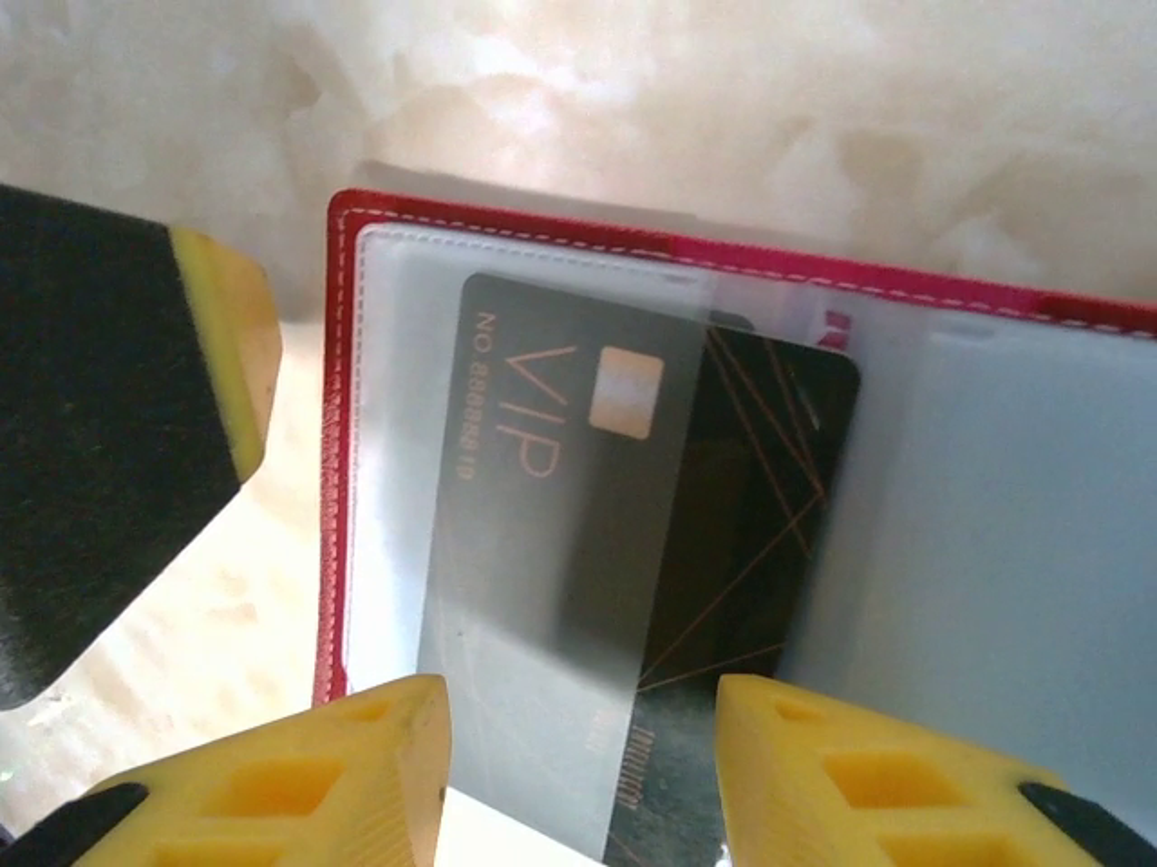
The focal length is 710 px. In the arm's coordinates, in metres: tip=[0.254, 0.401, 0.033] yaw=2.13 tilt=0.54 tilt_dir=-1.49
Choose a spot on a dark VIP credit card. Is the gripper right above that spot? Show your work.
Dark VIP credit card: pixel (637, 456)
Spot straight below the gripper: (633, 655)
Gap right in the image ≈ 0.000 m
Gap up in the image ≈ 0.031 m
Image right, in the arm's axes = (cos(yaw), sin(yaw)) = (cos(2.13), sin(2.13)) = (-0.531, 0.848)
Image up, in the arm's axes = (-sin(yaw), cos(yaw)) = (-0.848, -0.531)
Move = gap right × image right + gap up × image up = 0.000 × (-0.531, 0.848) + 0.031 × (-0.848, -0.531) = (-0.026, -0.016) m
Target = tip + move = (0.254, 0.401) + (-0.026, -0.016) = (0.228, 0.385) m
Distance to move = √((-0.026)² + (-0.016)²) = 0.031 m
Lined up (within 0.02 m)? 0.031 ≥ 0.02, so no
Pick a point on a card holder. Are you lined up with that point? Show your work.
Card holder: pixel (982, 578)
Spot straight below the gripper: (633, 655)
Gap right in the image ≈ 0.044 m
Gap up in the image ≈ 0.018 m
Image right, in the arm's axes = (cos(yaw), sin(yaw)) = (cos(2.13), sin(2.13)) = (-0.531, 0.848)
Image up, in the arm's axes = (-sin(yaw), cos(yaw)) = (-0.848, -0.531)
Move = gap right × image right + gap up × image up = 0.044 × (-0.531, 0.848) + 0.018 × (-0.848, -0.531) = (-0.039, 0.028) m
Target = tip + move = (0.254, 0.401) + (-0.039, 0.028) = (0.215, 0.429) m
Distance to move = √((-0.039)² + 0.028²) = 0.048 m
Lined up (within 0.02 m)? 0.048 ≥ 0.02, so no
